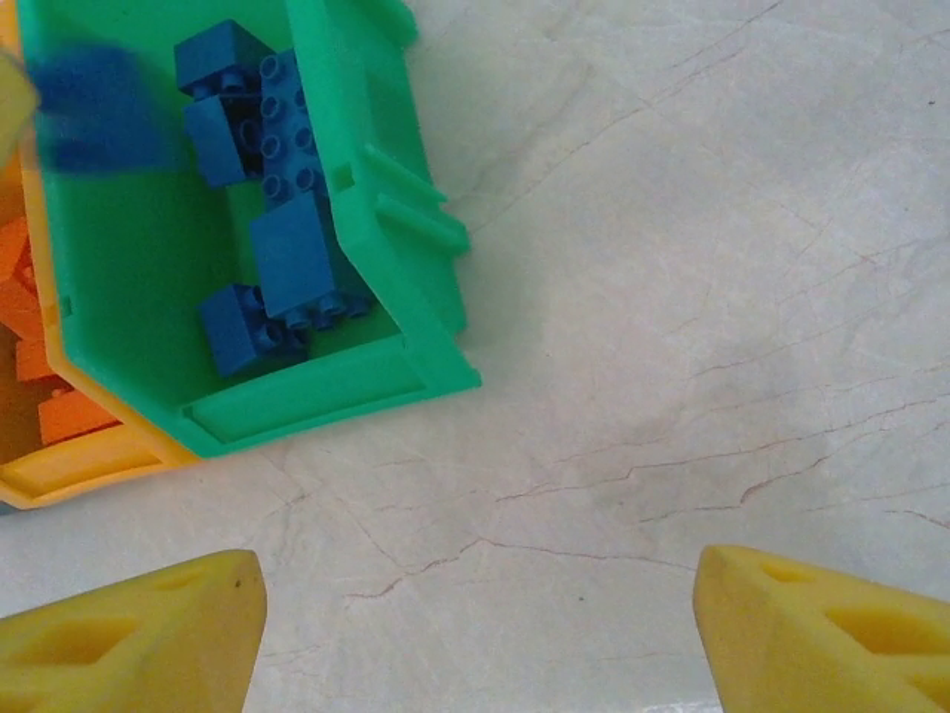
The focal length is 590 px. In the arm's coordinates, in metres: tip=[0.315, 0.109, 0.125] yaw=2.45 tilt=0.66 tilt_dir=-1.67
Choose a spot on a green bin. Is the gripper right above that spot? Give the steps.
Green bin: at (370, 192)
Going straight down, the gripper lands at: (610, 483)
Error right in the picture ~ -0.045 m
Error up in the picture ~ 0.084 m
Picture right, in the arm's axes = (cos(yaw), sin(yaw)) = (cos(2.45), sin(2.45)) = (-0.770, 0.638)
Picture up, in the arm's axes = (-sin(yaw), cos(yaw)) = (-0.638, -0.770)
Move = error right * picture right + error up * picture up = -0.045 * (-0.770, 0.638) + 0.084 * (-0.638, -0.770) = (-0.019, -0.093) m
New position = tip + move = (0.315, 0.109) + (-0.019, -0.093) = (0.296, 0.016) m
Distance to move = sqrt((-0.019)**2 + (-0.093)**2) = 0.095 m
Lined up (within 0.02 m)? 0.095 >= 0.02, so no
